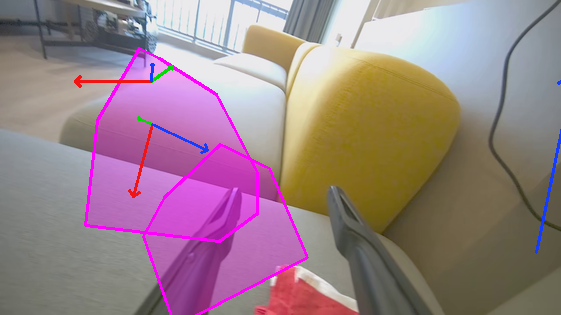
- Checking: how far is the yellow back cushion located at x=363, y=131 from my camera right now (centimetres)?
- 44.7 centimeters
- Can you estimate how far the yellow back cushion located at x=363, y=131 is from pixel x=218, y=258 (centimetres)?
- 42.4 centimeters
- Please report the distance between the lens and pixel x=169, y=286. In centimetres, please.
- 6.2 centimeters
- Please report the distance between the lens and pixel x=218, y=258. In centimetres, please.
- 8.1 centimeters
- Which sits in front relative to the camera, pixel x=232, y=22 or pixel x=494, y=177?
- Pixel x=494, y=177
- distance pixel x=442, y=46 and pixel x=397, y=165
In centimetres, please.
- 40.4 centimeters
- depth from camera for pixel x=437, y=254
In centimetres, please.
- 39.8 centimeters
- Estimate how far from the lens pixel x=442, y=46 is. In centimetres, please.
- 59.1 centimeters
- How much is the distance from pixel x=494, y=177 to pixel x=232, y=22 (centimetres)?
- 381.1 centimeters
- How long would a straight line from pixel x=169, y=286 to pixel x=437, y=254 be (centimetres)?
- 48.7 centimeters
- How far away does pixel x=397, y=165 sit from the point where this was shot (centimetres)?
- 46.1 centimeters
